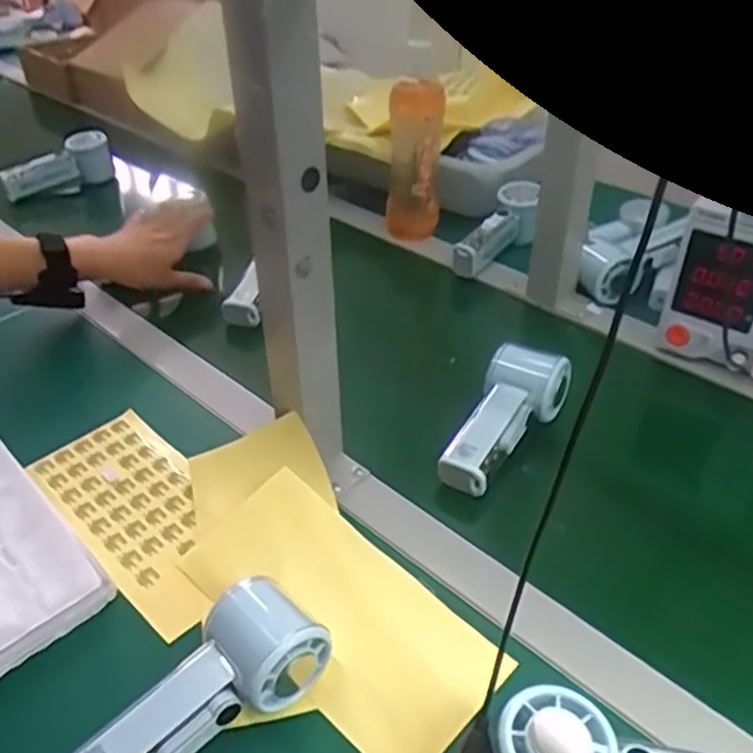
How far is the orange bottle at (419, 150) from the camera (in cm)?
86.7
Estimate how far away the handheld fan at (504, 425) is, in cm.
59.4
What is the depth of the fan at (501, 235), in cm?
85.1
